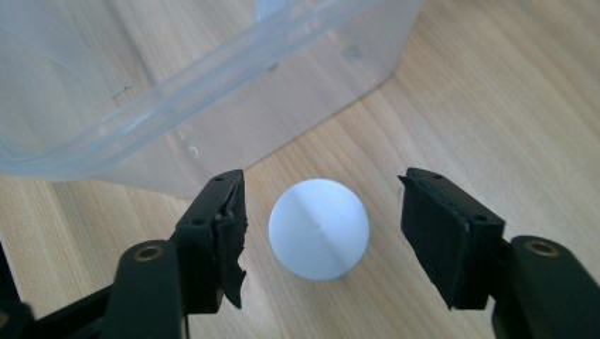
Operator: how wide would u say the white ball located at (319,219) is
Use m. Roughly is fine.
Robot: Best guess: 0.04m.
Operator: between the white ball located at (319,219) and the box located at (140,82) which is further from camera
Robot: The box, it's more distant.
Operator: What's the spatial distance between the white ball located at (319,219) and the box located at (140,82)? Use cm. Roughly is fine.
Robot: Somewhere around 16cm.
